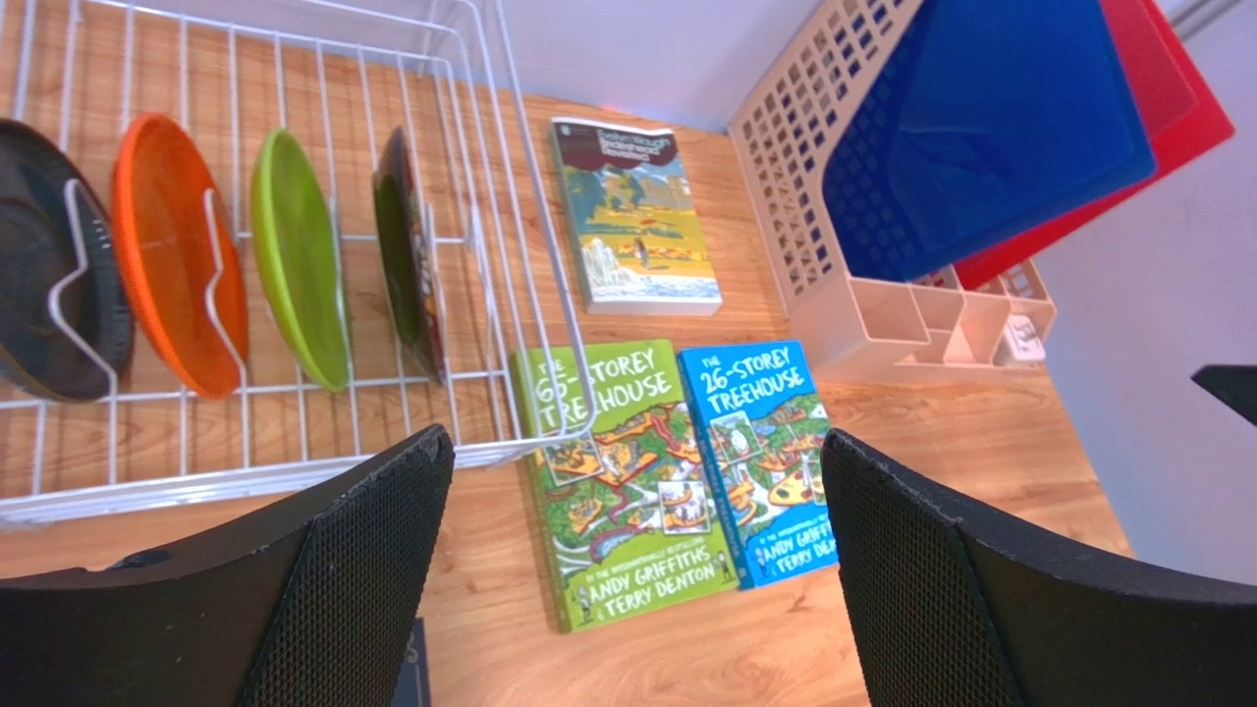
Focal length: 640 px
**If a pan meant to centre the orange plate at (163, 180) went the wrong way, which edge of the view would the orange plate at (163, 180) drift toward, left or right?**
Left.

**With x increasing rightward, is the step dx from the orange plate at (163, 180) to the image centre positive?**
Yes.

